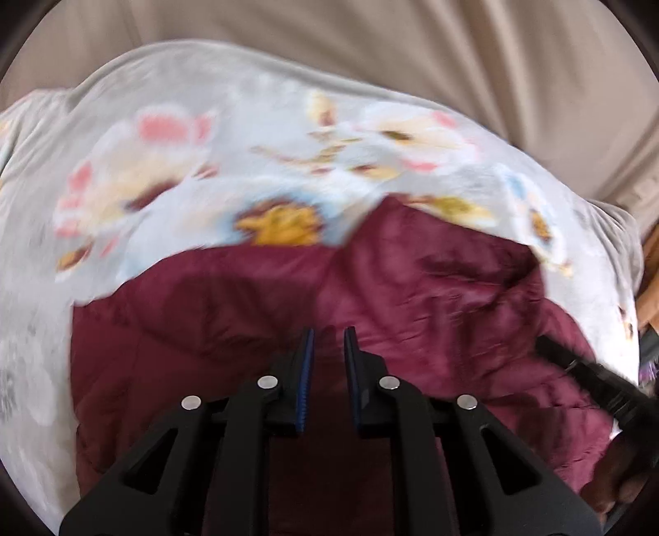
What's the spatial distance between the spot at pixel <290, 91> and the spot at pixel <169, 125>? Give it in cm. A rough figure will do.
~16 cm
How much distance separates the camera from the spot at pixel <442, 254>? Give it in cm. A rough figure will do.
It's roughly 19 cm from the lens.
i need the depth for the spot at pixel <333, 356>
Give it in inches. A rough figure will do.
Looks like 6 in.
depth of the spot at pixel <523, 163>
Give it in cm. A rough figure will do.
The depth is 32 cm.
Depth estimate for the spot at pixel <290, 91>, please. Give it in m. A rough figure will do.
About 0.27 m from the camera.
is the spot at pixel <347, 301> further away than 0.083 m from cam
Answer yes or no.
yes
